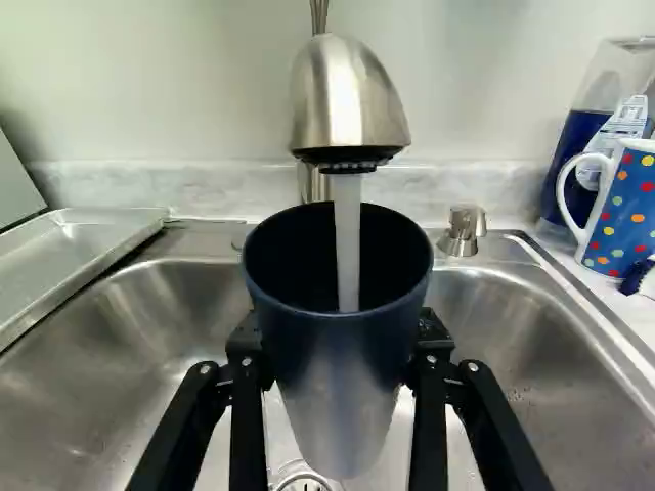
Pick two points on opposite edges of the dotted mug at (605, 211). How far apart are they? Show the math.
Physical span ≈ 13.8 cm
Endpoints: (605, 155), (605, 274)
Span in pixels = 274 − 155 = 119 px
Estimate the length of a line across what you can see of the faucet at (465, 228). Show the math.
Physical span ≈ 6.9 cm
Endpoints: (454, 256), (474, 206)
Span in pixels = √((474 − 454)² + (256 − 206)²) = 54 px
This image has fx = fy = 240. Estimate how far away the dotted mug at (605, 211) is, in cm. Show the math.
Depth = focal length × physical span / span in pixels = 240 × 13.8 / 119 = 27.8 cm
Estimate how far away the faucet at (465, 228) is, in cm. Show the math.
Depth = focal length × physical span / span in pixels = 240 × 6.9 / 54 = 30.7 cm
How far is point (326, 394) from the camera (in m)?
0.093
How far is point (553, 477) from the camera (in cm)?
24.3
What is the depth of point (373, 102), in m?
0.088
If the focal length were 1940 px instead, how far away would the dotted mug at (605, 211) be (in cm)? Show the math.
Depth = focal length × physical span / span in pixels = 1940 × 13.8 / 119 = 225.0 cm
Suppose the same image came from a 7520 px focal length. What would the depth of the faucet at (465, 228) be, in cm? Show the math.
Depth = focal length × physical span / span in pixels = 7520 × 6.9 / 54 = 960.9 cm
